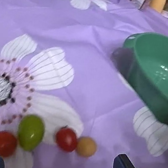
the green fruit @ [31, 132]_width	3.1 centimetres
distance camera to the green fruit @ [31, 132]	21.3 centimetres
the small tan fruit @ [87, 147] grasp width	2.5 centimetres
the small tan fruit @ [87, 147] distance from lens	22.4 centimetres
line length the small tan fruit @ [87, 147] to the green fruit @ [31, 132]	6.9 centimetres
